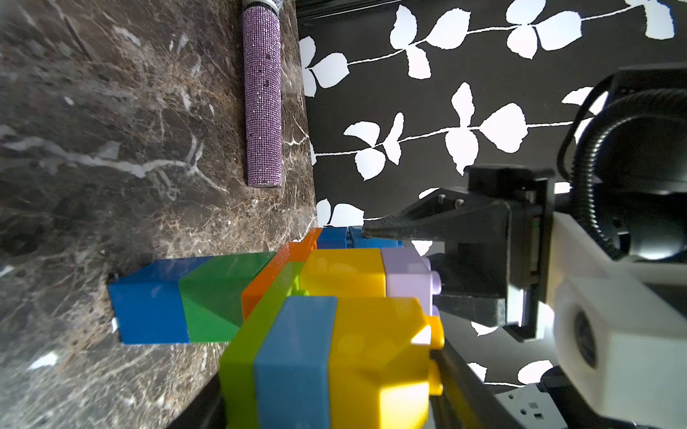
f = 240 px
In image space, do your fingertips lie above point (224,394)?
Yes.
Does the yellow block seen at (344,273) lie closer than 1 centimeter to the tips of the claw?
No.
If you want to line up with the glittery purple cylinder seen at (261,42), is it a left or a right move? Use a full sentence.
Relative to the gripper, the glittery purple cylinder seen at (261,42) is on the left.
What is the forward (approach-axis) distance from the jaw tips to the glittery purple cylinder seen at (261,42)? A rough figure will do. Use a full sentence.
The along-axis distance from the fingertips to the glittery purple cylinder seen at (261,42) works out to 25 centimeters.
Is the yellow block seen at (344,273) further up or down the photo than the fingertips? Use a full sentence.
The yellow block seen at (344,273) is further up in the photo.
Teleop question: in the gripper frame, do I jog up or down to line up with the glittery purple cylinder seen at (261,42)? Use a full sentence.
In the tool frame, pointing straight at the glittery purple cylinder seen at (261,42) requires the gripper to move up.
